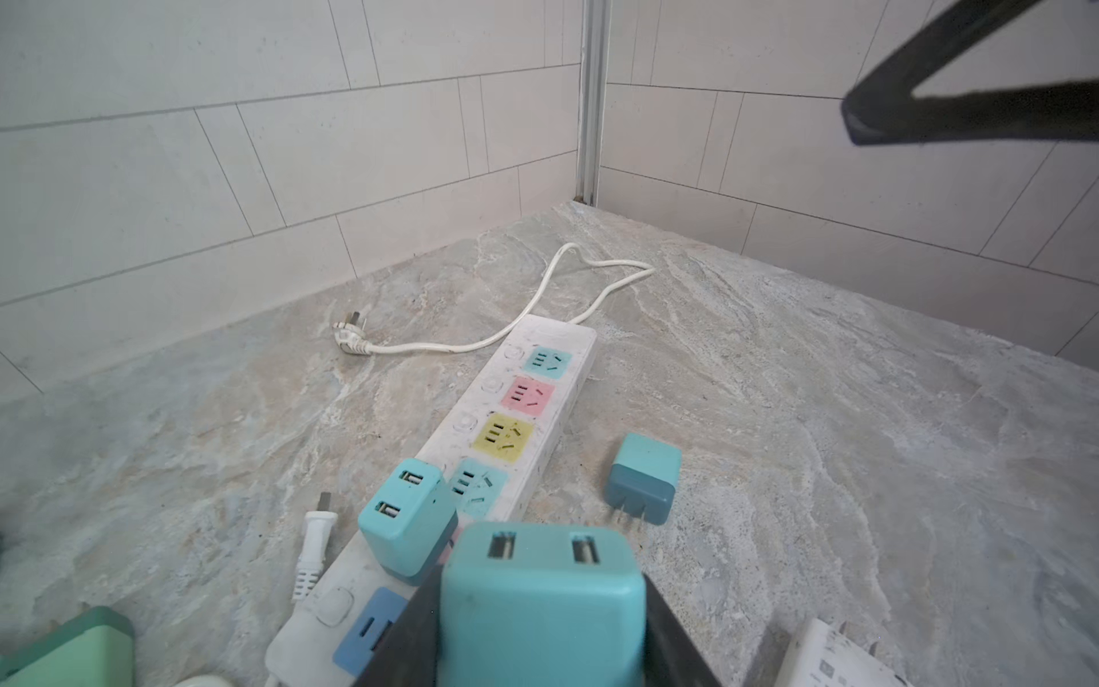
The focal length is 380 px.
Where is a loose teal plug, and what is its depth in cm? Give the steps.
Position in the image: (645, 481)
Edges: (632, 515), (656, 440)
Apparent span = √((656 - 632)² + (515 - 440)²) = 79 px
Real span ≈ 4.9 cm
Distance from the camera = focal length × real span / apparent span = 380 × 4.9 / 79 = 23.6 cm
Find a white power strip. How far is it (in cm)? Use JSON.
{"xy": [570, 338], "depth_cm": 35.0}
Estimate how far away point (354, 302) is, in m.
0.461
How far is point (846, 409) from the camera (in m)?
0.317
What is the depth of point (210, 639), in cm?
20.5
